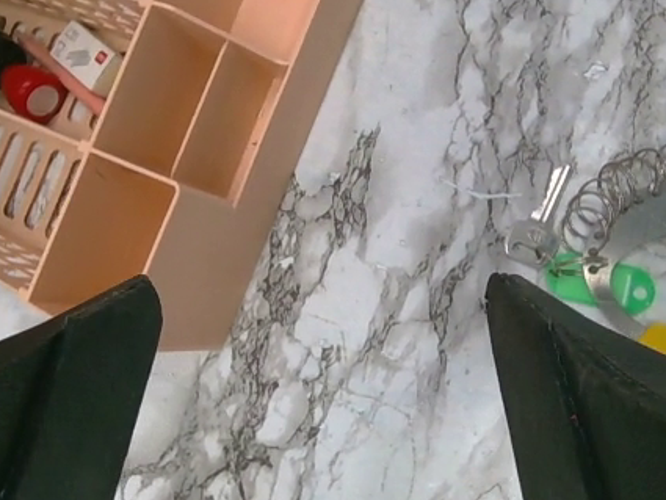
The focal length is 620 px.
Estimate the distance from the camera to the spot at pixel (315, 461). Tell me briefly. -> Depth: 33.0 centimeters.
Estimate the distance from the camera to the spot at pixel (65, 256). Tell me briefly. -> Depth: 31.8 centimeters.
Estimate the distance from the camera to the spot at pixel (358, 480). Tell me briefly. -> Depth: 32.0 centimeters.
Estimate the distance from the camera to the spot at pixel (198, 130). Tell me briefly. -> Depth: 31.9 centimeters.
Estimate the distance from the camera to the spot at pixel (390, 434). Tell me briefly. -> Depth: 31.6 centimeters.
